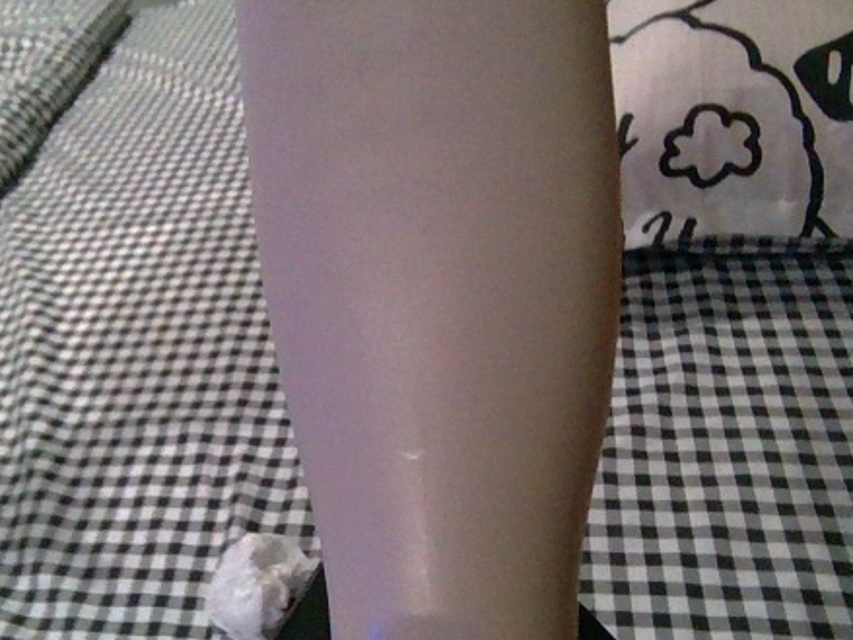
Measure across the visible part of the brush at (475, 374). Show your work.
True size ≈ 3.3 cm
Edges: (287, 390), (612, 363)
Size in pixels = √((612 − 287)² + (390 − 363)²) = 326 px
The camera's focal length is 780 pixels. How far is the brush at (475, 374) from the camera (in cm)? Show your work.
Depth = focal length × true size / size in pixels = 780 × 3.3 / 326 = 7.9 cm
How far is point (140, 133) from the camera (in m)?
1.068
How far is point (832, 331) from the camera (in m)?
0.579
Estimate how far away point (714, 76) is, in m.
0.573
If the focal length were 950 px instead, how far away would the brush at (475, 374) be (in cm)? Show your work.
Depth = focal length × true size / size in pixels = 950 × 3.3 / 326 = 9.6 cm
